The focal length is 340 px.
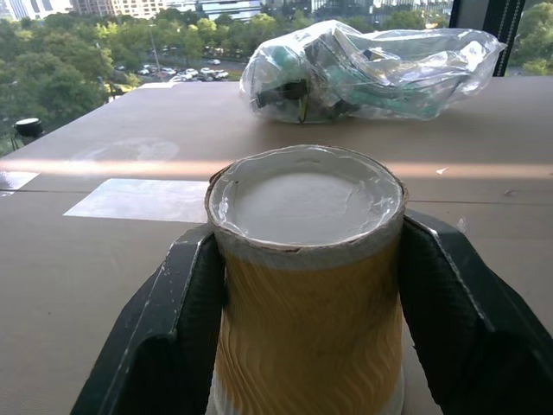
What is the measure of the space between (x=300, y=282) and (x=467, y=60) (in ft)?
1.43

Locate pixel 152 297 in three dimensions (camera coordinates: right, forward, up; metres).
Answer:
(-0.024, 0.064, -0.017)

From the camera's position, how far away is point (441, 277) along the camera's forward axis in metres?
0.07

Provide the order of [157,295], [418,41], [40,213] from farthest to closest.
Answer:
[418,41] → [40,213] → [157,295]

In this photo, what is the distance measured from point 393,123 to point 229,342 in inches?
14.03

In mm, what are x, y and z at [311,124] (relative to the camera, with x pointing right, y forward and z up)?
(39, 392, 96)

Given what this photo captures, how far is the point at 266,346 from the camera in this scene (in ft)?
0.28

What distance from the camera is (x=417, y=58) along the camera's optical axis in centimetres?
42.9

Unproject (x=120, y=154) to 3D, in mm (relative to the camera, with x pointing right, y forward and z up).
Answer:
(-162, 348, 55)

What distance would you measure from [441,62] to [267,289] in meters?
0.42

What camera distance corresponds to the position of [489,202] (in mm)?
231

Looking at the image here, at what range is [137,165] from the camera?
0.32 m

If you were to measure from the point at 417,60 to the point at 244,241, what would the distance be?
44.3cm

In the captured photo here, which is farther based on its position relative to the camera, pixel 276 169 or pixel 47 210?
pixel 47 210

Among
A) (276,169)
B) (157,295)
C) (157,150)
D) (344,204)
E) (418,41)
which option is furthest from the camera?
(418,41)

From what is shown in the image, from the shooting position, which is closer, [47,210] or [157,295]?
[157,295]

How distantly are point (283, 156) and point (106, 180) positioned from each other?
0.24m

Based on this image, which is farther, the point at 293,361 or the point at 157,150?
the point at 157,150

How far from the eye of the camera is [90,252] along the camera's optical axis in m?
0.20

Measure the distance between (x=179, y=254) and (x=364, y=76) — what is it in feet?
1.19

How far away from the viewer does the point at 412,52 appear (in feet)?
1.42

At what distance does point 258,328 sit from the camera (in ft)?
0.27

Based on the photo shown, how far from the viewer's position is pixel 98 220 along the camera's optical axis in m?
0.24
